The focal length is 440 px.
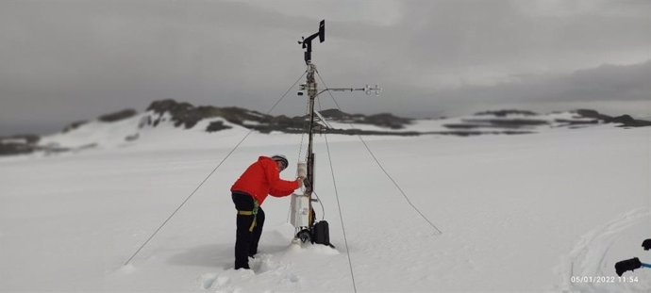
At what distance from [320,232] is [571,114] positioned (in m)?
13.0

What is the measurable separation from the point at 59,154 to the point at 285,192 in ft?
9.95

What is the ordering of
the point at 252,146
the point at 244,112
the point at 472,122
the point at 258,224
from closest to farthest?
the point at 258,224, the point at 244,112, the point at 472,122, the point at 252,146

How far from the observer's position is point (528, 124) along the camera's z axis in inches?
536

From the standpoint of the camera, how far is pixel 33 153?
254cm

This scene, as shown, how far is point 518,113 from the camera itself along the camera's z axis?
46.9 ft

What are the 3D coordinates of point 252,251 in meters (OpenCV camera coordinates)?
(-0.97, 1.38, 5.87)

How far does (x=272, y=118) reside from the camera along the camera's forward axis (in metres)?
7.89

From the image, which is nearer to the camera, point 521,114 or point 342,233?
point 342,233

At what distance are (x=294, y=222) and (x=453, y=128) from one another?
10.2 metres

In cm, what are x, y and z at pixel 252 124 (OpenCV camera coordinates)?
(-210, -62, 1275)

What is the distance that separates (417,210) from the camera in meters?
9.02

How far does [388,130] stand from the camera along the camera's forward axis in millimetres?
27812

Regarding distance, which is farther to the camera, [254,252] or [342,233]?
[342,233]

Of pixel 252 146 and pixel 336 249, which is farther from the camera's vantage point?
pixel 252 146

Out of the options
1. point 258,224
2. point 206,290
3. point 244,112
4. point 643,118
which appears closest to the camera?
point 206,290

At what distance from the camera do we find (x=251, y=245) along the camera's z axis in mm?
5883

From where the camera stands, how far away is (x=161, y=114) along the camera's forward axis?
334 cm

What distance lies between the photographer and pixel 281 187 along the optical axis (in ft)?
17.6

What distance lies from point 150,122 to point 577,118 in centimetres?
1613

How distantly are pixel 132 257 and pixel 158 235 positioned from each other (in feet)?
4.92

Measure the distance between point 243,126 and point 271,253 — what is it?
5291 millimetres

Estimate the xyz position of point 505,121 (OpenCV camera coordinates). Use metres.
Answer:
(5.47, -0.77, 13.51)
